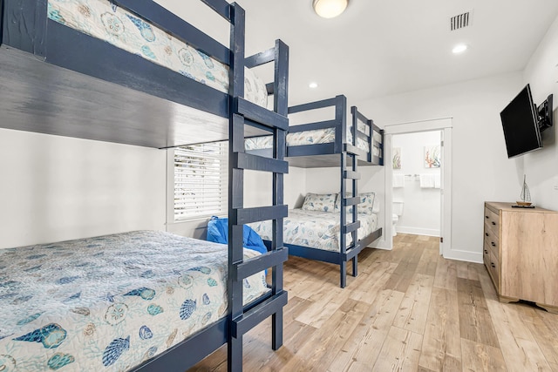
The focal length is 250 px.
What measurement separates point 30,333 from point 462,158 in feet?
14.4

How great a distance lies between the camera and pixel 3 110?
1.16 meters

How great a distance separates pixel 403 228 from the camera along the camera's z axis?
5.44 m

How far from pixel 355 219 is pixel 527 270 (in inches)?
58.0

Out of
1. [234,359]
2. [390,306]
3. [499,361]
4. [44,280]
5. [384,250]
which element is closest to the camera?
[44,280]

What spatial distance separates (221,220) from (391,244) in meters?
2.83

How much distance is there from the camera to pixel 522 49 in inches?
105

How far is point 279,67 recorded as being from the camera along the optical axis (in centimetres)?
145

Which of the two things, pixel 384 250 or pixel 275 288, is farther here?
pixel 384 250

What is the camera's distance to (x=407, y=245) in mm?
4348

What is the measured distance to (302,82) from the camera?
3.52m

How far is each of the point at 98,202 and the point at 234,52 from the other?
5.53 ft

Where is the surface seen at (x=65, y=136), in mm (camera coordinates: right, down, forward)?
(-1571, -366, 1834)

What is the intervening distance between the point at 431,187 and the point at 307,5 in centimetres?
454

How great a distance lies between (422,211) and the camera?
17.3 feet

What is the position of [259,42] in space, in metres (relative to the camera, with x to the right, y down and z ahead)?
(-0.20, -1.48, 2.56)

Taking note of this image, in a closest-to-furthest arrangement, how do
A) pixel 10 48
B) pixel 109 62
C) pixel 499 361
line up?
1. pixel 10 48
2. pixel 109 62
3. pixel 499 361

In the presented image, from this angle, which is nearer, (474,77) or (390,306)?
(390,306)

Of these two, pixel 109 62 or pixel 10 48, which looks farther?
pixel 109 62

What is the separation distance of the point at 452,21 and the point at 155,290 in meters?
3.00

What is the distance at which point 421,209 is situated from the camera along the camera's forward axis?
527 centimetres

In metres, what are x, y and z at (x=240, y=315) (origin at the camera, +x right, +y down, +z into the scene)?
(-0.19, 0.65, 1.24)

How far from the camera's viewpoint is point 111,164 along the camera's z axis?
2102mm
